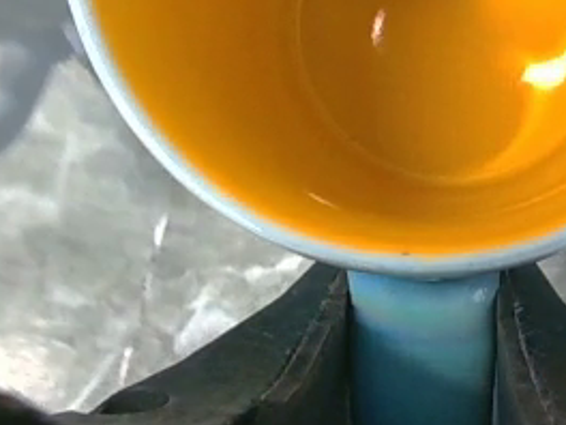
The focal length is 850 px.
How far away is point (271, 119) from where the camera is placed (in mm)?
128

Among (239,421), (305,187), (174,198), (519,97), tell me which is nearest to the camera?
(239,421)

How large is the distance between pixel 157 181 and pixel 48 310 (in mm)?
52

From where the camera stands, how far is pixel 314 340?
9.8cm

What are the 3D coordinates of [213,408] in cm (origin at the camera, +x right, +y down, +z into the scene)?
(-0.6, 1.7, 7.8)

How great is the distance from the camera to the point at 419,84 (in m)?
0.15

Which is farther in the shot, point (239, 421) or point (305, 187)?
point (305, 187)

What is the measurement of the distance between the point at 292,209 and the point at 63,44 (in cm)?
16.1

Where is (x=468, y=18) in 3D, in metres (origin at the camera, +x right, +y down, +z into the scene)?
(0.032, -0.034, 0.143)

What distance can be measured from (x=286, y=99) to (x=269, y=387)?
0.06 m

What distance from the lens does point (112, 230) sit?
27.5 cm

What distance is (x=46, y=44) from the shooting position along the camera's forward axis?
0.24 meters

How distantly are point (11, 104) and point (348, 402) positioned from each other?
0.470ft

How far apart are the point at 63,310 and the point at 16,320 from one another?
16mm

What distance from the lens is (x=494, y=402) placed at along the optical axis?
0.359 ft

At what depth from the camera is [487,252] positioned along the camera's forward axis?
91 millimetres

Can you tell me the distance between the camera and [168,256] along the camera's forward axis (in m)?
0.27

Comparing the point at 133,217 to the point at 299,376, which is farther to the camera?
the point at 133,217

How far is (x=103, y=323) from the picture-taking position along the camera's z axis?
276 mm

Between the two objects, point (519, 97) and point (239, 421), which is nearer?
point (239, 421)

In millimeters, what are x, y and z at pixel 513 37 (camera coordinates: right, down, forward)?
(40, -30, 141)

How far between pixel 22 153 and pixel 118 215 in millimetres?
37

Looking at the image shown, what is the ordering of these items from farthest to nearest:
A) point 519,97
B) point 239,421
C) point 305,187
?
1. point 519,97
2. point 305,187
3. point 239,421
